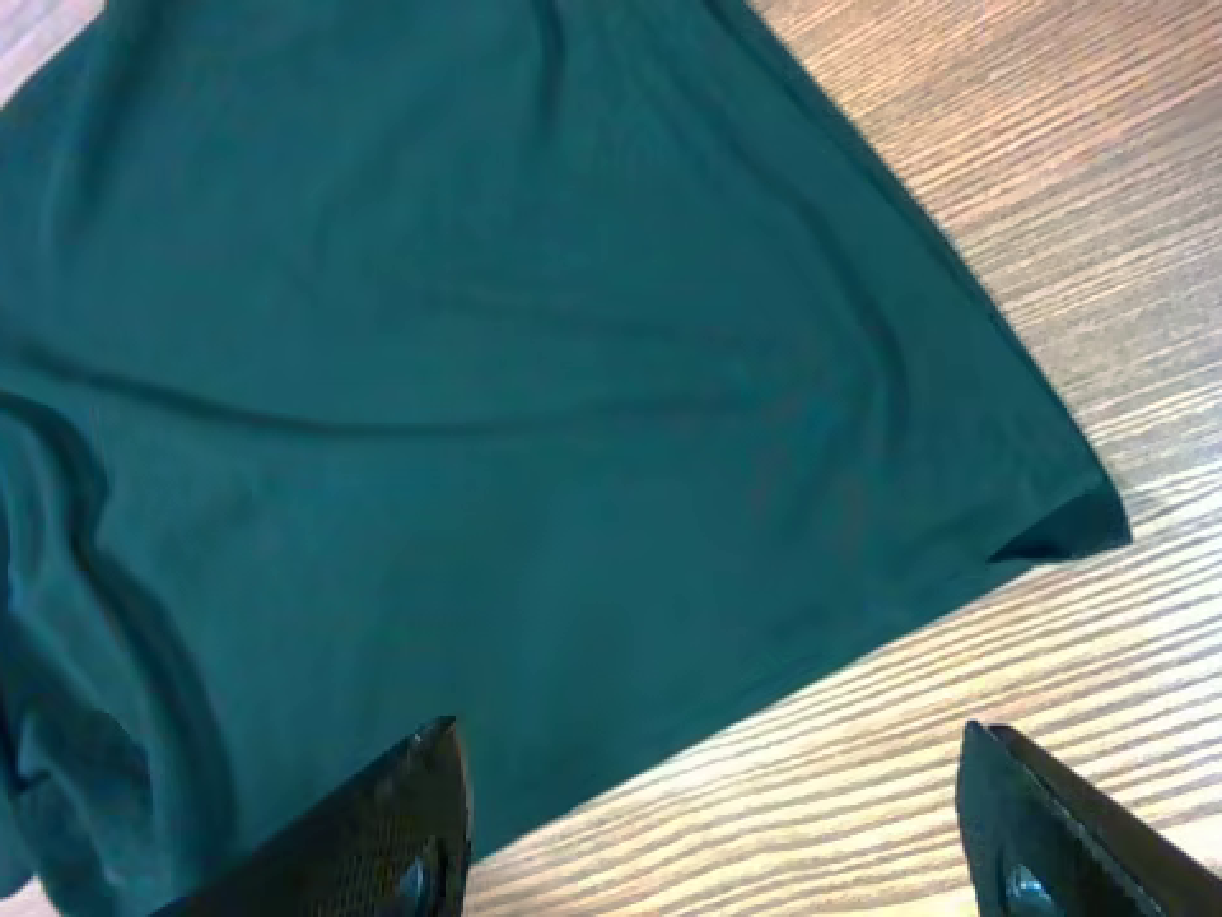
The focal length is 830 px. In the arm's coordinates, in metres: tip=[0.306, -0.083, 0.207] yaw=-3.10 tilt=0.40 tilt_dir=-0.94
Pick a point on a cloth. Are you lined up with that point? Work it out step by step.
Cloth: pixel (495, 406)
Going straight down, the gripper lands at: (870, 493)
Gap right in the image ≈ -0.155 m
Gap up in the image ≈ 0.030 m
Image right, in the arm's axes = (cos(yaw), sin(yaw)) = (cos(-3.10), sin(-3.10)) = (-0.999, -0.042)
Image up, in the arm's axes = (-sin(yaw), cos(yaw)) = (0.042, -0.999)
Move = gap right × image right + gap up × image up = -0.155 × (-0.999, -0.042) + 0.030 × (0.042, -0.999) = (0.156, -0.023) m
New position = tip + move = (0.306, -0.083) + (0.156, -0.023) = (0.462, -0.106) m
Length of the move = √(0.156² + (-0.023)²) = 0.158 m
Lined up (within 0.02 m)? 0.158 ≥ 0.02, so no
